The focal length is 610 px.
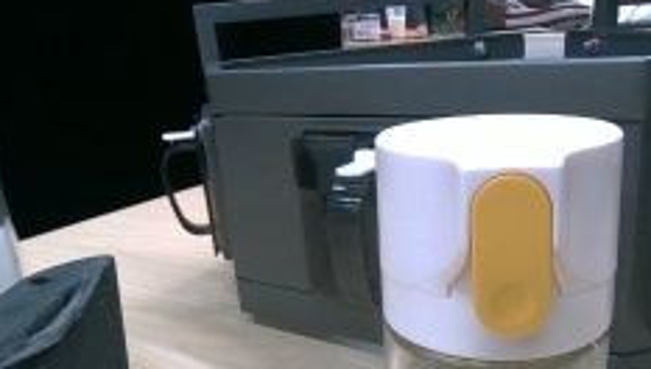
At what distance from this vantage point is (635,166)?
19.6 cm

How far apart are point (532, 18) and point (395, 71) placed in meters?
1.93

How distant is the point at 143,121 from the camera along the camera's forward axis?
1606 mm

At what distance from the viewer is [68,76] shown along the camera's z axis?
1.43 metres

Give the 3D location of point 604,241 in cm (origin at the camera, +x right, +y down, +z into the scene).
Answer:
(6.1, 1.2, 12.8)

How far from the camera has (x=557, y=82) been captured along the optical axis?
0.21m

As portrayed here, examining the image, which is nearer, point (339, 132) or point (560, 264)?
point (560, 264)

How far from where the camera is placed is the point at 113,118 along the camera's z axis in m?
1.53

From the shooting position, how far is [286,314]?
320mm

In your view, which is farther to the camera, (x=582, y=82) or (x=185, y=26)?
(x=185, y=26)

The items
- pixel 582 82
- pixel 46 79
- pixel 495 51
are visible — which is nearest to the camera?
pixel 582 82

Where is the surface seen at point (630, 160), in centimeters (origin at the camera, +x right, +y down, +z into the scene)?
(10.1, -0.8, 19.7)

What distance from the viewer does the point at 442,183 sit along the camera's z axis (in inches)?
4.72

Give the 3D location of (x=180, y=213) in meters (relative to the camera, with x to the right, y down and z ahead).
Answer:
(-0.086, 0.018, 0.366)

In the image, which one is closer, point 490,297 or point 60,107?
point 490,297

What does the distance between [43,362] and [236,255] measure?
0.847ft

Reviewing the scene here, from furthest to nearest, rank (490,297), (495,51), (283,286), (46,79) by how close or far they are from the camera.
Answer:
(46,79), (495,51), (283,286), (490,297)

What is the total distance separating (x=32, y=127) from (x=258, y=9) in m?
1.12

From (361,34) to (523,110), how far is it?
2.03 metres

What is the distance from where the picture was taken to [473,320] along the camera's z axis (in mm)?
125

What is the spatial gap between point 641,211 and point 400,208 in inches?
4.42

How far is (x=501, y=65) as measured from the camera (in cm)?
21.8

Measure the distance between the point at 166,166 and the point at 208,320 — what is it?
92mm
